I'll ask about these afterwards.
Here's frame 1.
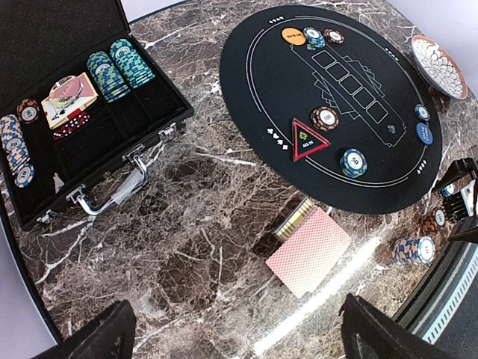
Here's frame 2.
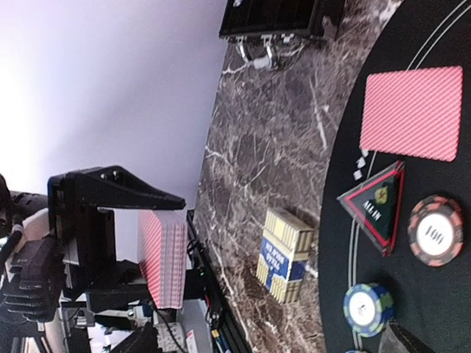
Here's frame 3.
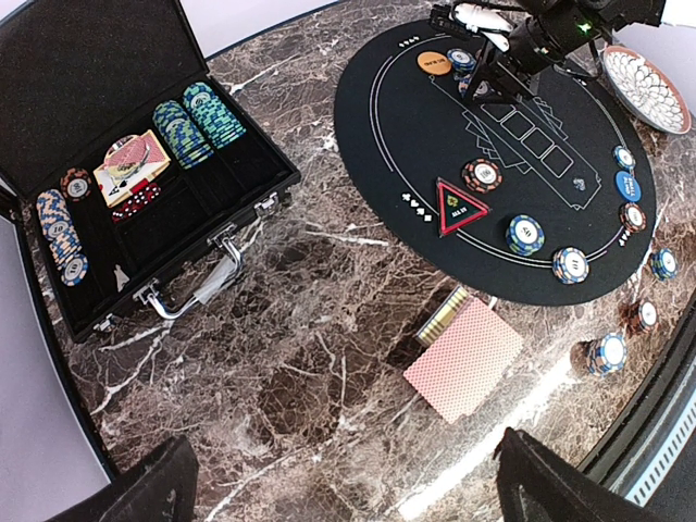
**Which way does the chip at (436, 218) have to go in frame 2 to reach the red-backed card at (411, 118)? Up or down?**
Up

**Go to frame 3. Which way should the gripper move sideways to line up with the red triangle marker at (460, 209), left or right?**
Right

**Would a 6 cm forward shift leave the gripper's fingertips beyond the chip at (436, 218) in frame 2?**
No

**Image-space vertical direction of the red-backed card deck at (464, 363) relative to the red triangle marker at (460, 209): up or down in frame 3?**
Down

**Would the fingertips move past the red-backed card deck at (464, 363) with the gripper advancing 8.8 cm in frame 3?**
No

